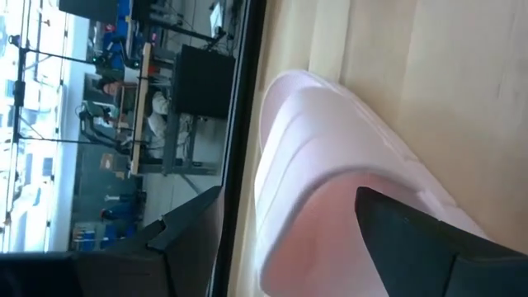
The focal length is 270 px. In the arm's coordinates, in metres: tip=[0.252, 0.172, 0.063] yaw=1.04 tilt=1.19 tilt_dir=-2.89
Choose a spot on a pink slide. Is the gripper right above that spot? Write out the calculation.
Pink slide: at (334, 152)
Where the gripper would land: (291, 197)
Error right in the image ≈ 0.019 m
Error up in the image ≈ 0.016 m
Image right, in the arm's axes = (cos(yaw), sin(yaw)) = (cos(1.04), sin(1.04)) = (0.506, 0.862)
Image up, in the arm's axes = (-sin(yaw), cos(yaw)) = (-0.862, 0.506)
Move = error right · image right + error up · image up = 0.019 · (0.506, 0.862) + 0.016 · (-0.862, 0.506) = (-0.004, 0.024) m
Goal = tip + move = (0.252, 0.172) + (-0.004, 0.024) = (0.248, 0.196) m
Distance to move = √((-0.004)² + 0.024²) = 0.024 m
Lined up (within 0.02 m)? 0.024 ≥ 0.02, so no
